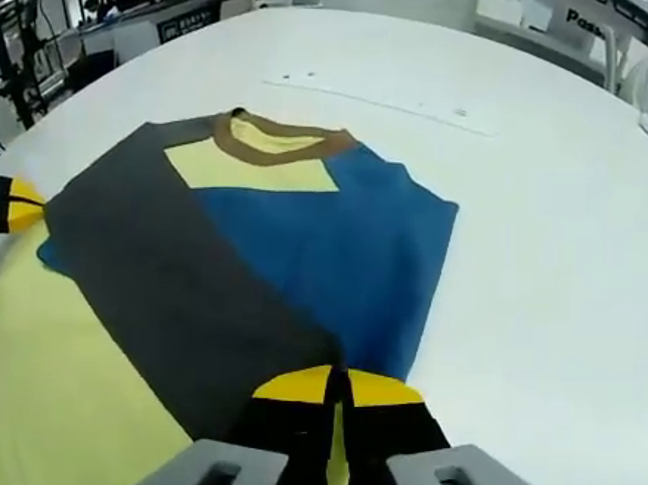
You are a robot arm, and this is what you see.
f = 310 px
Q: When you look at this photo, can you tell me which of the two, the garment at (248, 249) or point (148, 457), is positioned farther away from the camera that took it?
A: The garment at (248, 249) sits farther back.
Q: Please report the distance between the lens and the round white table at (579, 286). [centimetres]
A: The round white table at (579, 286) sits about 16.8 centimetres away.
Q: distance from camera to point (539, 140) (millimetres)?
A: Somewhere near 289 millimetres.
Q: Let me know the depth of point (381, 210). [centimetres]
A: Close to 20.8 centimetres.
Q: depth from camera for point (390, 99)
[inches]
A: The depth is 12.9 inches.
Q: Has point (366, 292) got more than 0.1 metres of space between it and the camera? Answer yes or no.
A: Yes
